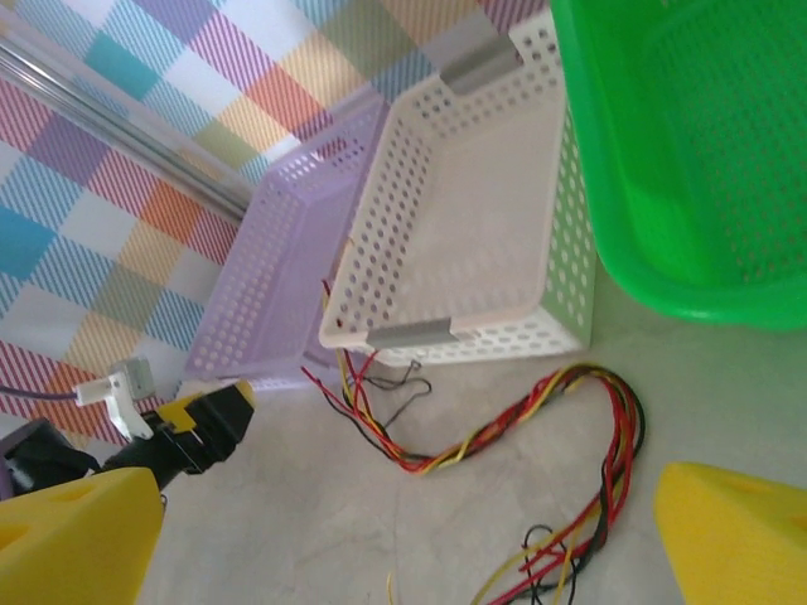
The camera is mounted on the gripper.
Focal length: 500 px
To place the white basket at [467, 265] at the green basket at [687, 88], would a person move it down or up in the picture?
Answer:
up
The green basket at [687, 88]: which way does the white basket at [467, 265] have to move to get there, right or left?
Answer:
right
